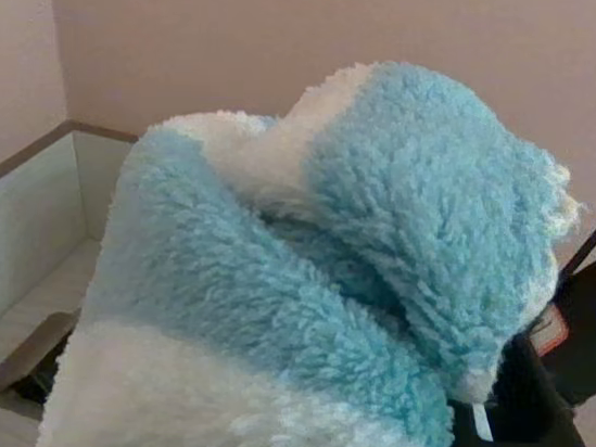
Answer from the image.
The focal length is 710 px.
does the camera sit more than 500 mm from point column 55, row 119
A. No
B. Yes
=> B
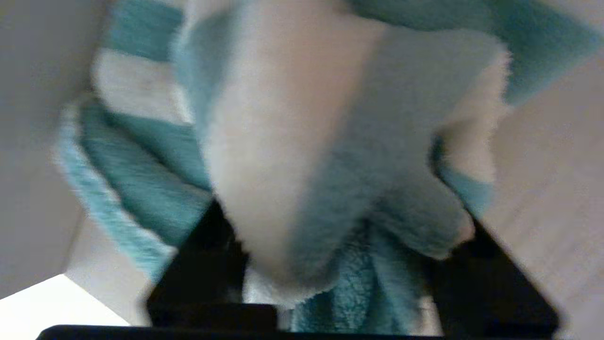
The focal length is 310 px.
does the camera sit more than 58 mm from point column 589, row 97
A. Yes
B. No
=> A
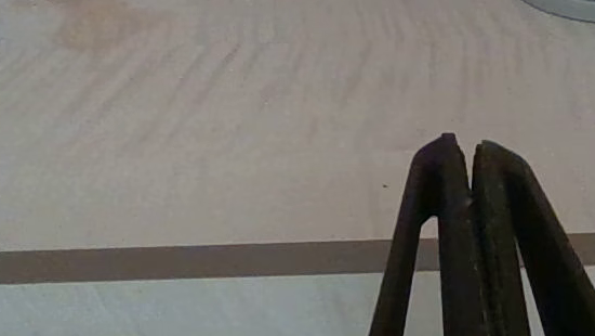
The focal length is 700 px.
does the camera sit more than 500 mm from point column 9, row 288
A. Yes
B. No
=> B
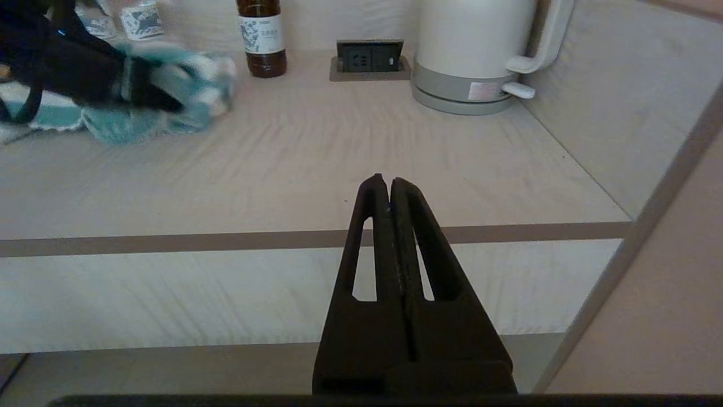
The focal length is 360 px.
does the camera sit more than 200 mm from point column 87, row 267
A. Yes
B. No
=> A
